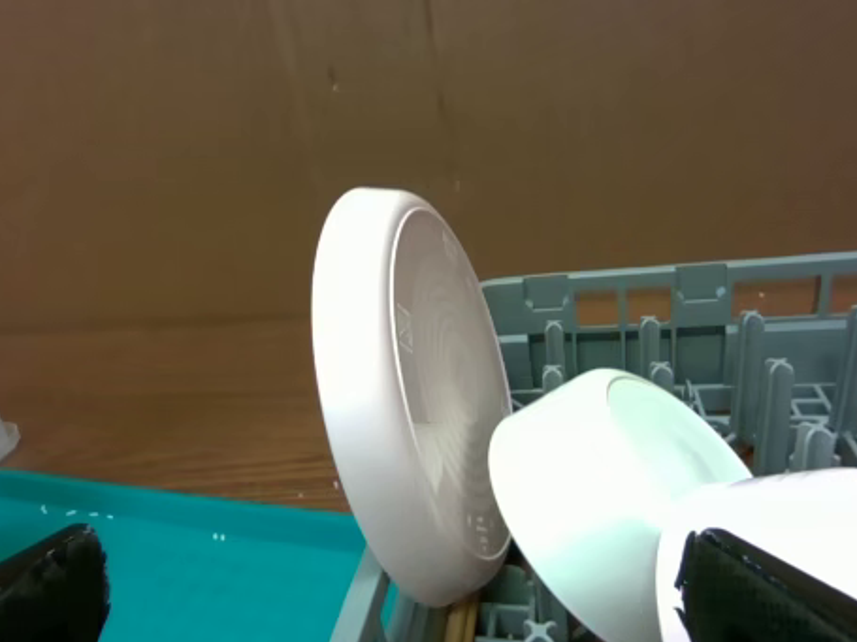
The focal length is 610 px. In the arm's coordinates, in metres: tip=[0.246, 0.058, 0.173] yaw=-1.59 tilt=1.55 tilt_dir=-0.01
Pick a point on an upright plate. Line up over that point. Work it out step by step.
Upright plate: at (409, 433)
Going straight down, the gripper lands: below the image
Error right in the image: about -0.004 m
Error up in the image: about 0.093 m
Image right, in the arm's axes = (cos(yaw), sin(yaw)) = (cos(-1.59), sin(-1.59)) = (-0.019, -1.000)
Image up, in the arm's axes = (-sin(yaw), cos(yaw)) = (1.000, -0.019)
Move = error right * image right + error up * image up = -0.004 * (-0.019, -1.000) + 0.093 * (1.000, -0.019) = (0.093, 0.002) m
Target = tip + move = (0.246, 0.058) + (0.093, 0.002) = (0.339, 0.060) m
Length of the move = sqrt(0.093^2 + 0.002^2) = 0.093 m
Already lined up (within 0.02 m)? 0.093 >= 0.02, so no
